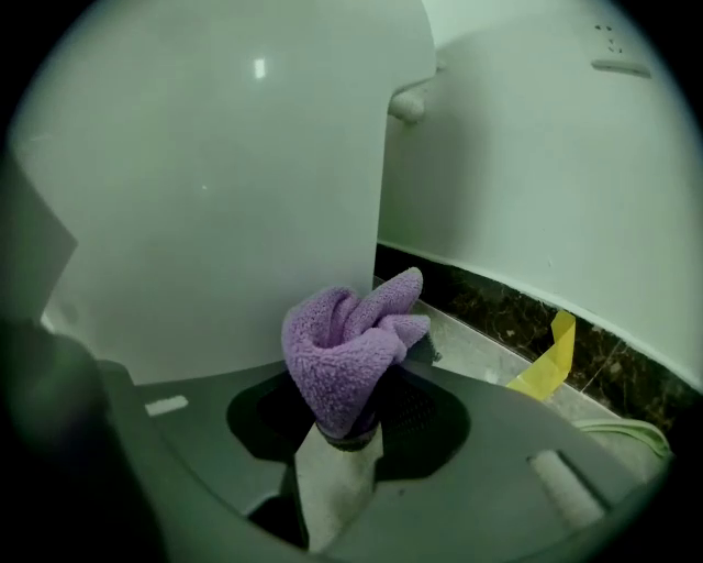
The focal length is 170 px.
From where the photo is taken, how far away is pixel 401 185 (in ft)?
1.083

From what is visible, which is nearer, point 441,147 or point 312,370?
point 312,370

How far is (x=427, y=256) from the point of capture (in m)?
0.310

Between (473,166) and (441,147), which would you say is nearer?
(473,166)

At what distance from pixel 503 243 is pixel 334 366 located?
26.8 centimetres

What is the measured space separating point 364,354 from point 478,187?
0.923 ft

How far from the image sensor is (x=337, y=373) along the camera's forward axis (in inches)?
2.38

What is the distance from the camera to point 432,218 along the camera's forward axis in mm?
287

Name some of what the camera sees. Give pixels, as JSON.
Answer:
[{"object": "toilet", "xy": [220, 199]}, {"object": "bunched purple cloth", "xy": [346, 346]}]

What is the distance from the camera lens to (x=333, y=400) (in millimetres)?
61

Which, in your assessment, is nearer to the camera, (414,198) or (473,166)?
(473,166)

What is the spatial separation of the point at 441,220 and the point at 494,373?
259 millimetres

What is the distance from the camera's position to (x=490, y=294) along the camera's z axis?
0.212m

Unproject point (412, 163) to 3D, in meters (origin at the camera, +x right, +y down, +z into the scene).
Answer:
(0.123, -0.225, 0.290)

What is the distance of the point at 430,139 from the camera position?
9.41 inches

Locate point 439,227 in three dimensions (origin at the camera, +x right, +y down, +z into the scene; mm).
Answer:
(162, -86, 278)

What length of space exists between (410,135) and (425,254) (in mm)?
250

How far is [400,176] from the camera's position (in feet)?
1.070
